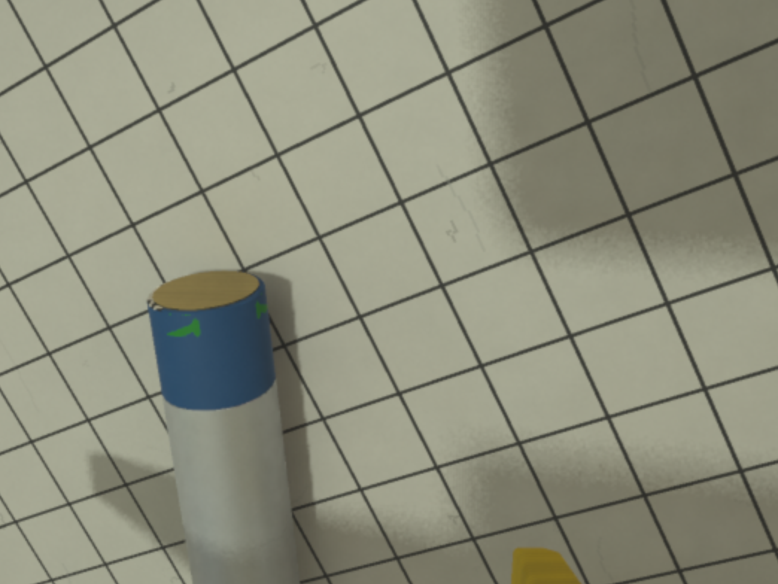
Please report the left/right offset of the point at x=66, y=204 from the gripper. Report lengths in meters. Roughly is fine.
0.02 meters left
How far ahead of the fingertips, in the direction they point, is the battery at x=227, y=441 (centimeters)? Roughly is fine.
1 centimeter
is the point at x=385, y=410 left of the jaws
No
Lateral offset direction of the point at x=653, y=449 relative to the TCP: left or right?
Right
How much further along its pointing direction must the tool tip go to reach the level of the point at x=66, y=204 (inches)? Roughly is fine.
1 inch
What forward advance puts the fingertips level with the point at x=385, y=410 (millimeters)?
18 millimeters
